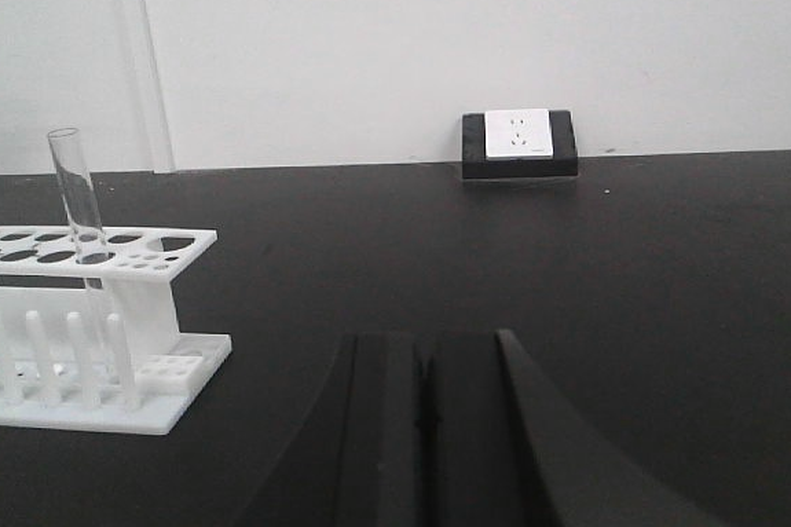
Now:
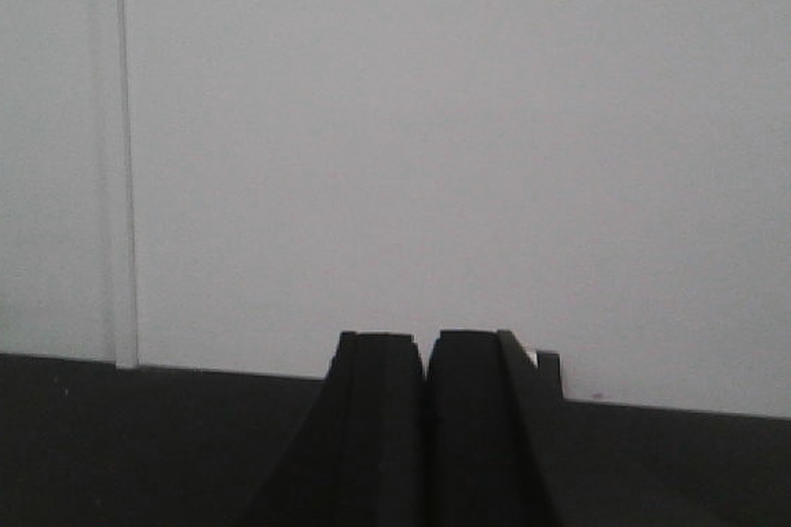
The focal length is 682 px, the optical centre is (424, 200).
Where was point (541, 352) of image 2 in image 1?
[552, 113]
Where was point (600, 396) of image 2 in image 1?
[613, 151]
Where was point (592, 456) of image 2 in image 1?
on the gripper
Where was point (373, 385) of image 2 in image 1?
on the gripper
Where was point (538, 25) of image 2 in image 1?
out of view
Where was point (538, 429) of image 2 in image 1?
on the gripper
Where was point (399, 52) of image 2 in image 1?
out of view
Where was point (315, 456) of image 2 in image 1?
on the gripper
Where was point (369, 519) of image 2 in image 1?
on the gripper
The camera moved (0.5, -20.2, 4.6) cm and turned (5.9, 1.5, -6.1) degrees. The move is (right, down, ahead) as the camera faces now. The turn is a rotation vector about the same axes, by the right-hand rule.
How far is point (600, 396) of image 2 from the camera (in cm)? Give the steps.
In image 1: (613, 151)
Lens distortion: small
Without the rotation = (613, 151) rotated by (-5.9, -1.5, 6.1) degrees = (594, 241)
Disparity in y = 241 - 396 = -155 px
Pixels from centre = 241 - 200 = 41 px
Depth = (focal length * move down - pixels from centre * move ahead) / disparity = (682 * (-20.2) - 41 * 4.6) / (-155) = (-13776.4 - 188.6) / (-155) = -13965 / (-155) = 90.1 cm
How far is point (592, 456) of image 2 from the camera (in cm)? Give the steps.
In image 1: it moves with the camera, so can't triangulate
Estimated depth: about 8.0 cm
